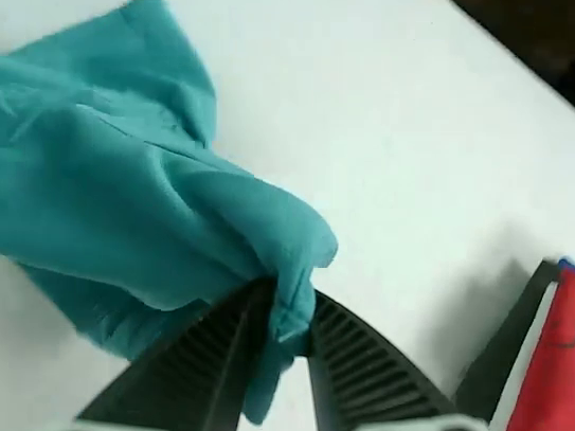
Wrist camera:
distance from the point at x=17, y=414 to the dark shirt at x=508, y=342 is roughly 30.8 cm
The segment joining the point at x=412, y=265 and the point at x=283, y=133 has a length of 13.4 cm.
The real-world distance between the point at x=378, y=176 and the point at x=470, y=363 is approximately 14.9 cm.
Going straight from the point at x=532, y=292 to the point at x=12, y=373 covers 33.6 cm.
From the lens, the dark shirt at x=508, y=342 is about 30.8 cm away.
The front-to-back separation from the point at x=17, y=414 back to the point at x=378, y=176 is 6.5 cm.
From the viewpoint of this photo, the point at x=532, y=292 is 32.1 cm away.
Comparing how far the point at x=283, y=133 and the point at x=12, y=373 are from the camera, the farther is the point at x=283, y=133.
